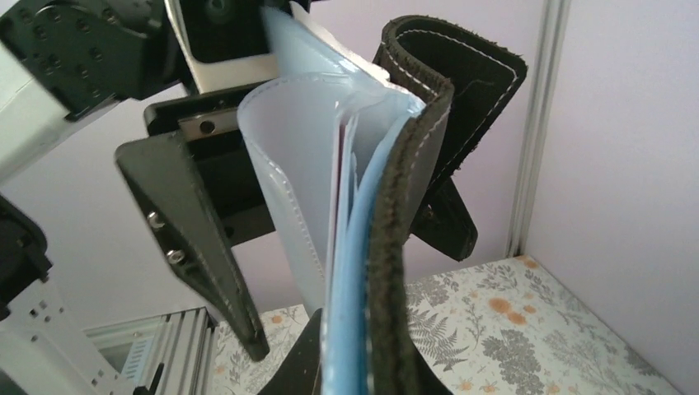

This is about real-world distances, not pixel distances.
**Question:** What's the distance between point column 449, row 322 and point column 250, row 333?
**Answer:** about 647 mm

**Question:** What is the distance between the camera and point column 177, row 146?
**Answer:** about 117 mm

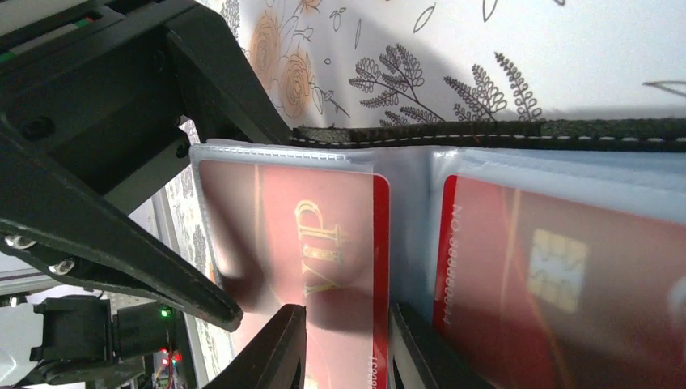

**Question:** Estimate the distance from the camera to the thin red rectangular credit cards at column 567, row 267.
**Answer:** about 57 mm

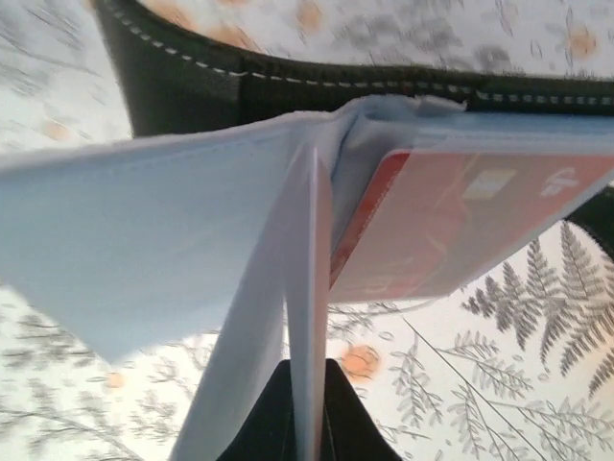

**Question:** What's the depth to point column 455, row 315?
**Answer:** about 223 mm

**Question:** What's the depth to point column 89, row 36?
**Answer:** about 236 mm

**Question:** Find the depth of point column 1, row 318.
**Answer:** about 242 mm

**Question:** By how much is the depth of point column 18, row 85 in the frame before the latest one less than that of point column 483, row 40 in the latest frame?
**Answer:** 130 mm

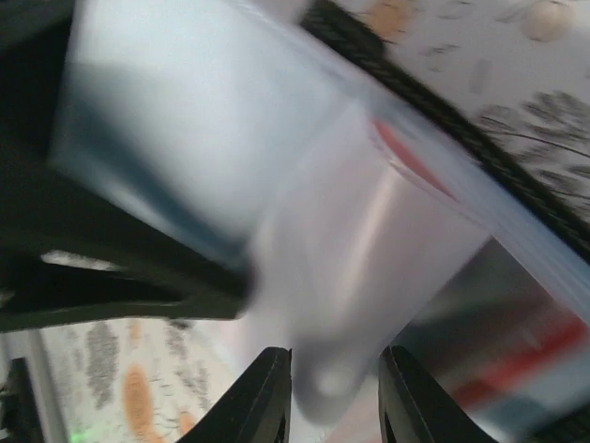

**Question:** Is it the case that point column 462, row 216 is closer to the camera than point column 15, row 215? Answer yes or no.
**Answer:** no

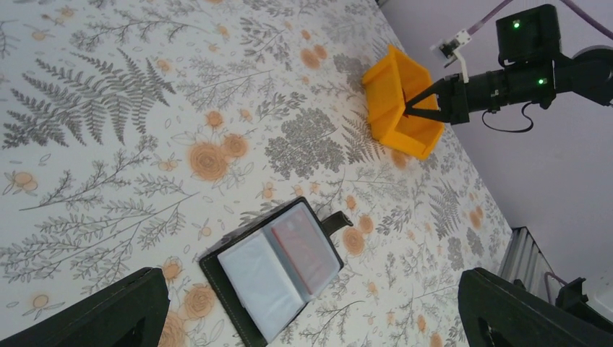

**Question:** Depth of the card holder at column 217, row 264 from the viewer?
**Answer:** about 300 mm

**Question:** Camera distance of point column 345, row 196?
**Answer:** about 453 mm

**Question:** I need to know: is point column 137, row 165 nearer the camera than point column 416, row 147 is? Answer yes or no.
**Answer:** yes

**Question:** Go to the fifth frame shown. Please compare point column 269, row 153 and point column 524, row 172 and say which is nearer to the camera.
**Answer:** point column 269, row 153

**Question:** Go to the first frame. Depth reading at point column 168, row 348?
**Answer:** about 667 mm

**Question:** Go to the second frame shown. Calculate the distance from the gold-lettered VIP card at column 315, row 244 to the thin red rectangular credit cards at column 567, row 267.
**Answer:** about 55 mm

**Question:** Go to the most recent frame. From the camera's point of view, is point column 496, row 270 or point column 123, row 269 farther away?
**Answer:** point column 496, row 270

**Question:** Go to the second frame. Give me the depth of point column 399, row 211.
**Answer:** about 77 mm

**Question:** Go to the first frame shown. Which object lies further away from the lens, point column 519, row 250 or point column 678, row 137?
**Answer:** point column 519, row 250

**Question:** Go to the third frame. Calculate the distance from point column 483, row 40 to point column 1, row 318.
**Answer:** about 317 mm

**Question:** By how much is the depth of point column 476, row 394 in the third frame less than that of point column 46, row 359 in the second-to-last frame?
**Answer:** 157 mm

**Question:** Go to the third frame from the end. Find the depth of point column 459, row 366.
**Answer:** about 223 mm

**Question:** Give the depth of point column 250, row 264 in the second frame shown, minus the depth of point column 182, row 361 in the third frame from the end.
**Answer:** -131 mm

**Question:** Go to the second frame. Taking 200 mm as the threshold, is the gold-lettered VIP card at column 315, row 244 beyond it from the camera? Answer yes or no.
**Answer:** no

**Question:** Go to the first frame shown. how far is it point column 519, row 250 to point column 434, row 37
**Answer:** about 826 mm

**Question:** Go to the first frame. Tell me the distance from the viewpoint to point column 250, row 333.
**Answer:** about 96 mm

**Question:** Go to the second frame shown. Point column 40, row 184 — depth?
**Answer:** about 84 mm

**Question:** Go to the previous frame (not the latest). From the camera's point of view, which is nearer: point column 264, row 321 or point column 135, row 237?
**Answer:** point column 135, row 237

